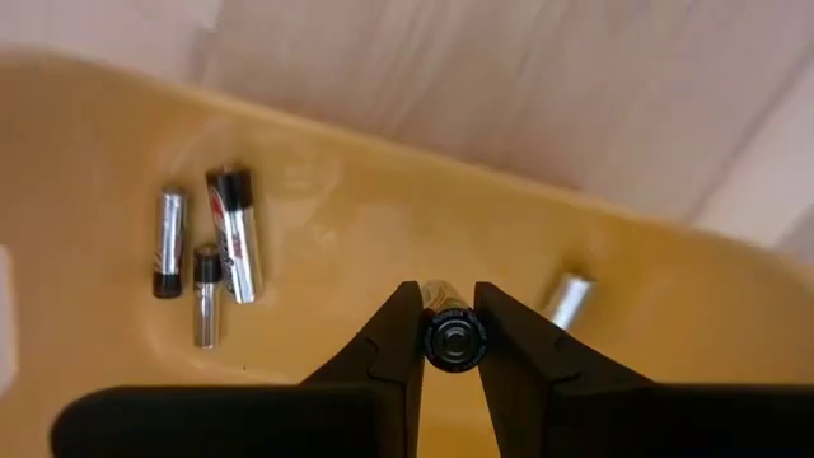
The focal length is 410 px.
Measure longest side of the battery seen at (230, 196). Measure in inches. 2.2
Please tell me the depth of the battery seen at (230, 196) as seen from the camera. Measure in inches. 5.8
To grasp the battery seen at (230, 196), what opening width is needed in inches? 0.5
